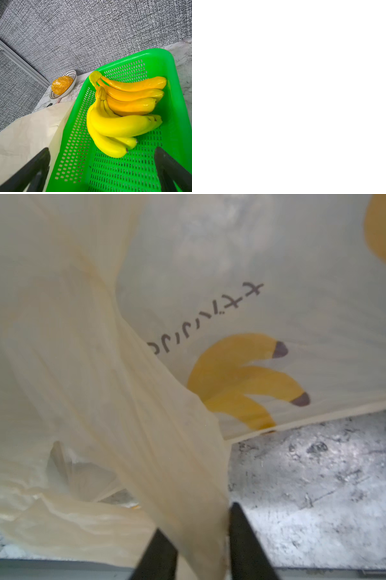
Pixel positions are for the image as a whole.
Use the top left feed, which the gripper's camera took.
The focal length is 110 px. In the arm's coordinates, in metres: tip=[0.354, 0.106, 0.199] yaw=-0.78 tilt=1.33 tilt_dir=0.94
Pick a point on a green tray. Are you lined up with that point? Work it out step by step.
Green tray: pixel (185, 116)
Going straight down, the gripper lands at: (153, 189)
Error right in the image ≈ 0.090 m
Error up in the image ≈ 0.062 m
Image right, in the arm's axes = (cos(yaw), sin(yaw)) = (cos(-0.78), sin(-0.78)) = (0.711, -0.703)
Image up, in the arm's axes = (-sin(yaw), cos(yaw)) = (0.703, 0.711)
Move = error right · image right + error up · image up = 0.090 · (0.711, -0.703) + 0.062 · (0.703, 0.711) = (0.108, -0.019) m
Target = tip + move = (0.354, 0.106) + (0.108, -0.019) = (0.462, 0.087) m
Distance to move = √(0.108² + (-0.019)²) = 0.110 m
Lined up (within 0.02 m)? 0.110 ≥ 0.02, so no
